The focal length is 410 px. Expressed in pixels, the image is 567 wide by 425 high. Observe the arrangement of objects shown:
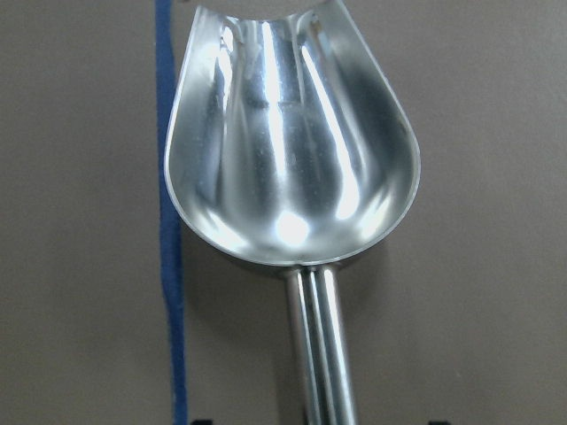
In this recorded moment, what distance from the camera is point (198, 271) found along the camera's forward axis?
18.8 cm

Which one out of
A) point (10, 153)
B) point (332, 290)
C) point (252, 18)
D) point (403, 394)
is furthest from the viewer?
point (252, 18)

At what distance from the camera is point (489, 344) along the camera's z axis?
7.32 inches

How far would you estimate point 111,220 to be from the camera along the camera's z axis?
0.633 feet

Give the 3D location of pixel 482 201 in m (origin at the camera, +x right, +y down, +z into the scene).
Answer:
(0.098, -0.005, 0.204)

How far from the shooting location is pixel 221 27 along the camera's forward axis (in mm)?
202

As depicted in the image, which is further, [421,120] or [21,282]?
[421,120]

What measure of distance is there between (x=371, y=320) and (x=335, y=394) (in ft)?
0.20

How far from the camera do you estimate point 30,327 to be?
179 millimetres

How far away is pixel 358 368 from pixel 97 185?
0.486ft

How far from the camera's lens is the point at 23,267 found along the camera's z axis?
0.19m

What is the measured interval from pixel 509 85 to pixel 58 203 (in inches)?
9.42

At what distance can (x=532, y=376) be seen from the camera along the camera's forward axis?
183 mm

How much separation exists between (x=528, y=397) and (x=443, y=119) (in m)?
0.14

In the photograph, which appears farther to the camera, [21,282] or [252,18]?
[252,18]

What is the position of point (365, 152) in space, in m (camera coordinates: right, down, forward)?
(0.035, -0.025, 0.176)

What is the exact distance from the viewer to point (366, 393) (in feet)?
0.58

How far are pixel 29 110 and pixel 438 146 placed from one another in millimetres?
208

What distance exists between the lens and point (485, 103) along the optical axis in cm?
21.8

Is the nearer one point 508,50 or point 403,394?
point 403,394

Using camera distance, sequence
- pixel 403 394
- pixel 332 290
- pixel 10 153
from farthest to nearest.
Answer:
pixel 10 153 > pixel 403 394 > pixel 332 290

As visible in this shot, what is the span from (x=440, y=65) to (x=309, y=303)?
0.16 m

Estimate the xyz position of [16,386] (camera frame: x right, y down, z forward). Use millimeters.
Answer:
(-114, 74, 173)
